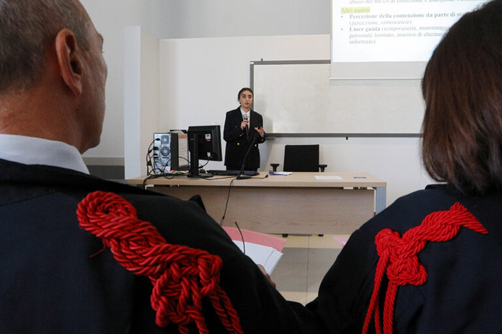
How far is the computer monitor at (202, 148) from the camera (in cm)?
283.8
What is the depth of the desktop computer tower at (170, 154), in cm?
286.5
